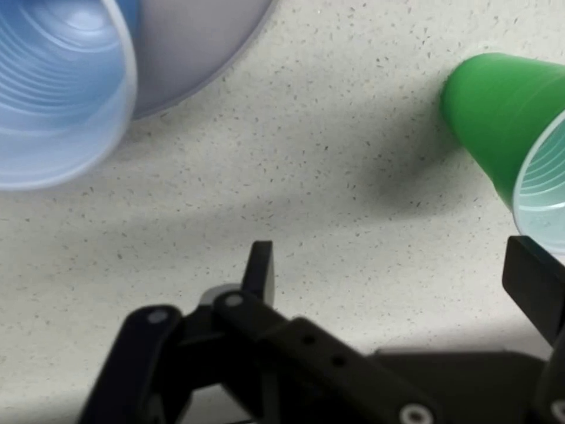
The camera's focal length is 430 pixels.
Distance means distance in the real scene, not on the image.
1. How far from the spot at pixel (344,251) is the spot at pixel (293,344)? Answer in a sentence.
That's roughly 25.9 centimeters.
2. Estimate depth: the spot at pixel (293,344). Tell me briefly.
8.8 centimeters from the camera.
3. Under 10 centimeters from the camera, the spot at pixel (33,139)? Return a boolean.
false
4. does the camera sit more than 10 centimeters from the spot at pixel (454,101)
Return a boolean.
true
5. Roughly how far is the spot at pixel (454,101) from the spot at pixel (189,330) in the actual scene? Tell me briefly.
Best guess: 22.4 centimeters.
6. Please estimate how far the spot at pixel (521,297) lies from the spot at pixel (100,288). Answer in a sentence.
They're about 29.0 centimeters apart.
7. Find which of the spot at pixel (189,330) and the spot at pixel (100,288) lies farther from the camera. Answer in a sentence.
The spot at pixel (100,288) is further.
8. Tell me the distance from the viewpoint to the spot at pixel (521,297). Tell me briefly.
14.5 centimeters from the camera.
